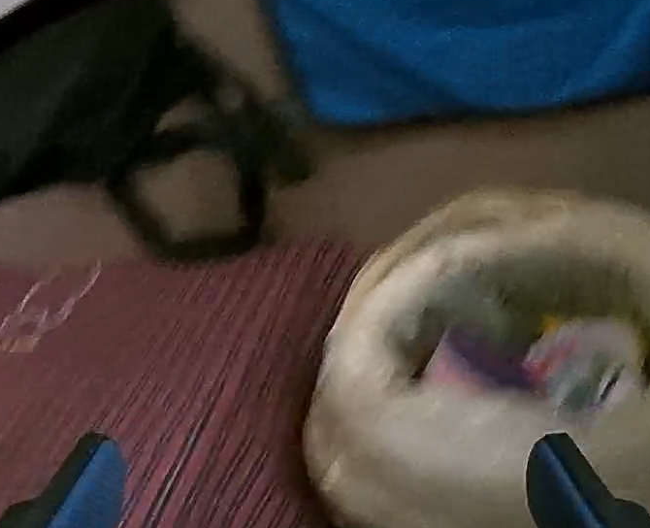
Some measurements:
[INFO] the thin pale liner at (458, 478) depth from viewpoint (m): 0.257
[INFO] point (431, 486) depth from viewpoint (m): 0.265
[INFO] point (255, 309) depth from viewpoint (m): 0.443
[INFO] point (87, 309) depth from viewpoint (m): 0.536
